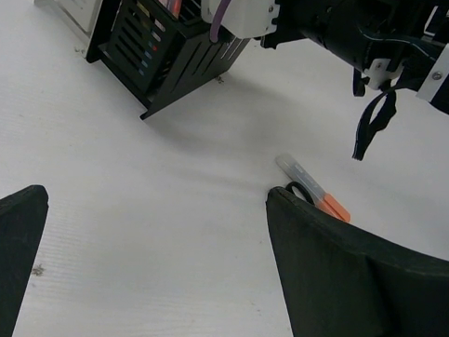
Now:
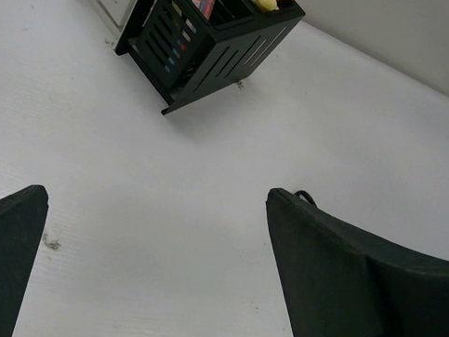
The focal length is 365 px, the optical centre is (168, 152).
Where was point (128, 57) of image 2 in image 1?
[101, 64]
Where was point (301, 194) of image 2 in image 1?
[294, 185]
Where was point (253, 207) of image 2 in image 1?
[245, 205]
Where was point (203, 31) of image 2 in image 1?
[171, 29]
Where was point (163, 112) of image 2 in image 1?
[142, 117]
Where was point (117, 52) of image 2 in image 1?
[88, 60]
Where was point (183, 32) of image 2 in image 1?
[153, 32]
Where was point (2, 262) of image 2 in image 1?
on the gripper
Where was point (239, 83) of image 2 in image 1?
[218, 78]
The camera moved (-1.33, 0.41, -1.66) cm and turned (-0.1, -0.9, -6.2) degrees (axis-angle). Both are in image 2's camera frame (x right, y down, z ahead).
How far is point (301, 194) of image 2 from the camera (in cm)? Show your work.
Match in image 1: (294, 185)
Lens distortion: small
With the camera's turn undone = (294, 185) rotated by (0.1, 0.9, 6.2) degrees = (296, 198)
Shift in x = 296 − 301 = -5 px, too small to triangulate
Depth by eye ≈ 47.6 cm
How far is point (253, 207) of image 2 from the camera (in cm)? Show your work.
Match in image 1: (245, 205)
Lens distortion: small
With the camera's turn undone = (245, 205) rotated by (0.1, 0.9, 6.2) degrees = (245, 213)
Shift in x = 245 − 253 = -8 px, too small to triangulate
Depth by eye ≈ 43.5 cm
